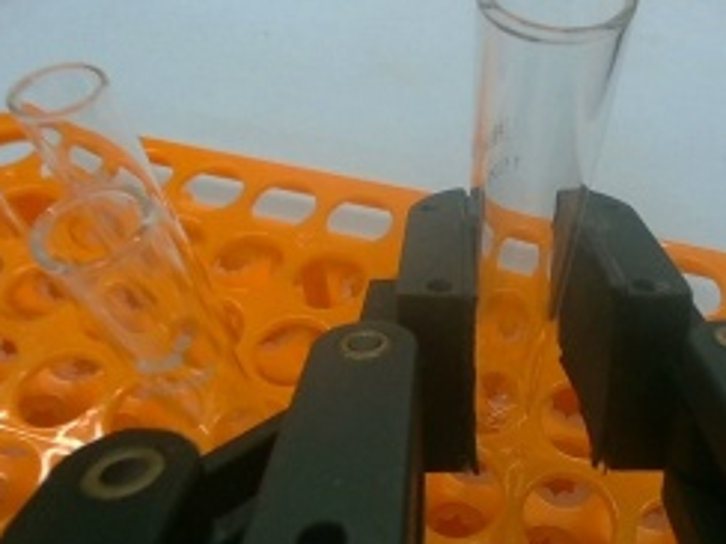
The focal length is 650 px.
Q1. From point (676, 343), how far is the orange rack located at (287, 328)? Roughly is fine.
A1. Roughly 10 cm

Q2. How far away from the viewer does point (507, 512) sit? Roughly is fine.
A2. Roughly 12 cm

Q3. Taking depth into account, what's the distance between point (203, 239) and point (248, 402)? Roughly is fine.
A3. Roughly 6 cm

